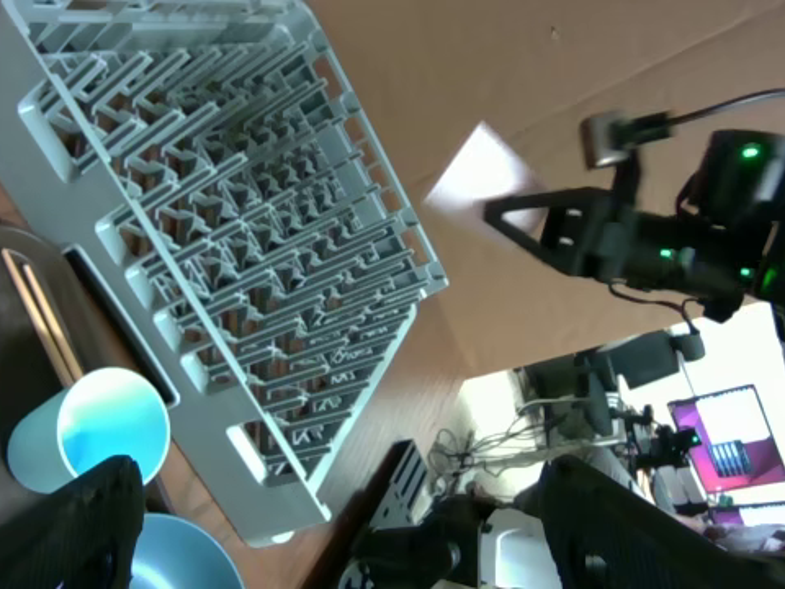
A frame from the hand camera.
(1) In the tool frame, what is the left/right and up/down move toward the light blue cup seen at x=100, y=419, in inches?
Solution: The gripper should go 6.8 inches left and 6.7 inches down.
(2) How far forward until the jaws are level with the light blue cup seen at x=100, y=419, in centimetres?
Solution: Something like 22.3 centimetres.
